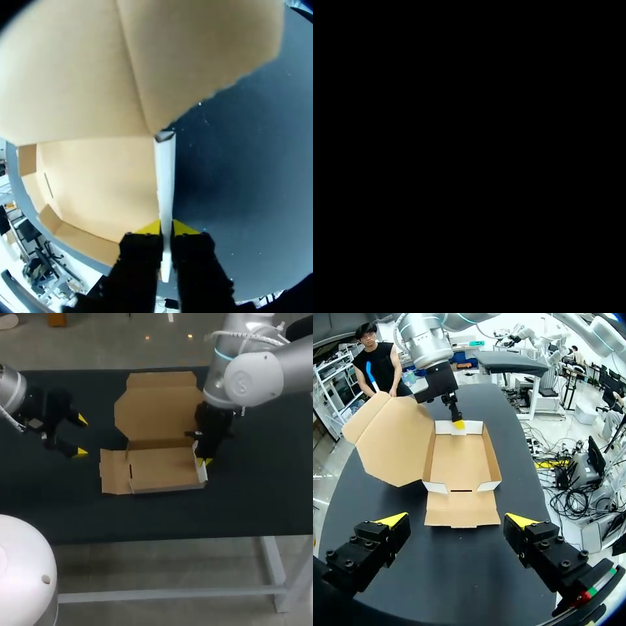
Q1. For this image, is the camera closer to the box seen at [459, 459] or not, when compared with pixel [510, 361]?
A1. yes

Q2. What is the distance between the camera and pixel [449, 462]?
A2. 33.1 cm

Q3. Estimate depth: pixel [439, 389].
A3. 27.2 cm

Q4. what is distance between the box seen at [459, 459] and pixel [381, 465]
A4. 19.2 cm

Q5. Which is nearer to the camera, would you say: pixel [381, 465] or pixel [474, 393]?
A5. pixel [381, 465]

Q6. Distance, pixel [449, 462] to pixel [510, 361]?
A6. 137.5 cm

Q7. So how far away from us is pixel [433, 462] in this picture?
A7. 32.9 cm

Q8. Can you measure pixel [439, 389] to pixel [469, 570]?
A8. 38.0 cm

